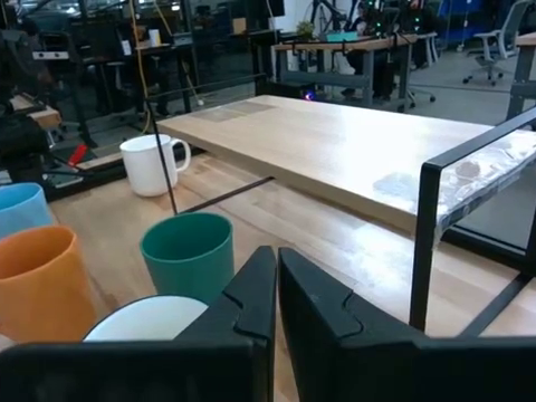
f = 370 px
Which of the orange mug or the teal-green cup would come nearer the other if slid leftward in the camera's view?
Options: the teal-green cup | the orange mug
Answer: the teal-green cup
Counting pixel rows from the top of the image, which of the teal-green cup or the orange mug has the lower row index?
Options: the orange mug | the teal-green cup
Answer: the teal-green cup
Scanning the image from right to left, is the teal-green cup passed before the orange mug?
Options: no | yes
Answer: yes
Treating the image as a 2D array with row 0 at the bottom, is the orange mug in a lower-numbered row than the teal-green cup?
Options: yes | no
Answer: yes
